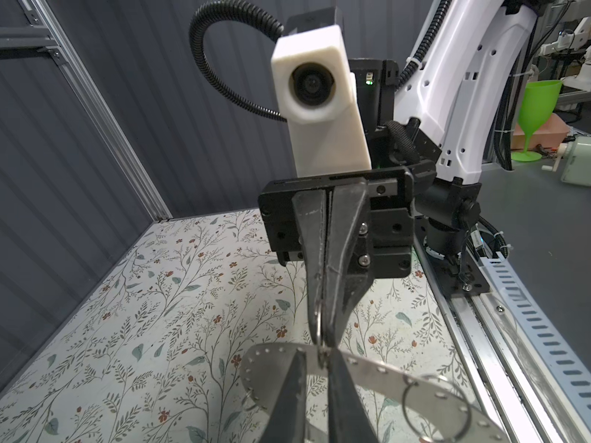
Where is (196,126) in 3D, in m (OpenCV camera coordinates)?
(-0.261, -0.239, 0.694)

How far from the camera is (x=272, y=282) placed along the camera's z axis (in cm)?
49.2

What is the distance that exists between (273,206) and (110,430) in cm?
40.3

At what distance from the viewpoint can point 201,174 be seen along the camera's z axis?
0.77 m

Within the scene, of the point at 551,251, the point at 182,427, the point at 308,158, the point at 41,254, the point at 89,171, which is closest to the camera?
the point at 308,158

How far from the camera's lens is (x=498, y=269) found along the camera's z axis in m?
0.39

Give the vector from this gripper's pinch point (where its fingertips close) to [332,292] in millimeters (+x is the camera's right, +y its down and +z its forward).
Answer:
(9, -22, 14)

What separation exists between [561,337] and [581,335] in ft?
0.07

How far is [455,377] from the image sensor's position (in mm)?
293

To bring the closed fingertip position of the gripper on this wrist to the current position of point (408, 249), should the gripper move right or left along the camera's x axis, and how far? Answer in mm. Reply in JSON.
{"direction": "right", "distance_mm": 69}

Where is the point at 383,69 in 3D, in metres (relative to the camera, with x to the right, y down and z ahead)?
(0.072, -0.116, 0.197)

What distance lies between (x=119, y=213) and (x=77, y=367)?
0.40m

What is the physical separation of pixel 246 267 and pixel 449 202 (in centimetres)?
40.0

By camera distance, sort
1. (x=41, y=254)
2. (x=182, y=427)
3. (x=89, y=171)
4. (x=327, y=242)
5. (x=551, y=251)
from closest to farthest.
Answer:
(x=327, y=242) → (x=182, y=427) → (x=551, y=251) → (x=41, y=254) → (x=89, y=171)

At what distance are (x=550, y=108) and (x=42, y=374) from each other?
1.15m

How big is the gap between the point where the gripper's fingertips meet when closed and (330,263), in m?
0.04

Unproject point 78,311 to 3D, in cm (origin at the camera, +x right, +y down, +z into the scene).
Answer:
(-44.6, 17.5, 55.7)

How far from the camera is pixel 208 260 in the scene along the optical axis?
592 millimetres

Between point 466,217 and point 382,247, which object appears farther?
point 466,217

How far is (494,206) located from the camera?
1.656 ft

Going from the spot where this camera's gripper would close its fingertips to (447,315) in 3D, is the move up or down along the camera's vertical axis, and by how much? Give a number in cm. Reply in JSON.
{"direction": "down", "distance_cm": 8.1}

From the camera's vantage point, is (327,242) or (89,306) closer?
(327,242)

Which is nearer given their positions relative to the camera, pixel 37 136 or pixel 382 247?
pixel 382 247

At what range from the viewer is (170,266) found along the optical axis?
1.999ft

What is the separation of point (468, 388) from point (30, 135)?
2.851ft

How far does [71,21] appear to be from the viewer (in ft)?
1.97

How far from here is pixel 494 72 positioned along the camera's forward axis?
28.0 centimetres
